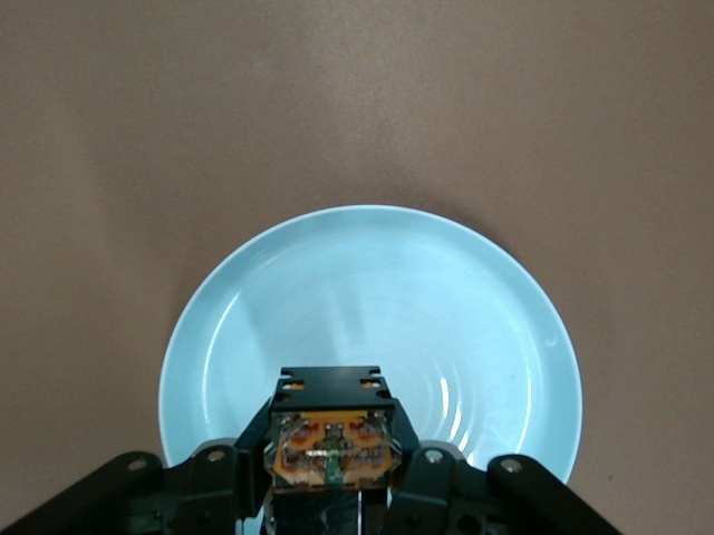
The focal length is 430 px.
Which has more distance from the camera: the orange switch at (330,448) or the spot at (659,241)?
The spot at (659,241).
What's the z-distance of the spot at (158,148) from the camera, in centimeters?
Roughly 19.8 cm.
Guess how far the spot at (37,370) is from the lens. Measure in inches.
Roughly 8.3 in.
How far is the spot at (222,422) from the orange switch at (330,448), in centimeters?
Roughly 10.6 cm.
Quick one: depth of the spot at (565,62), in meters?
Roughly 0.191 m.
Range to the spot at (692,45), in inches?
Roughly 7.5 in.
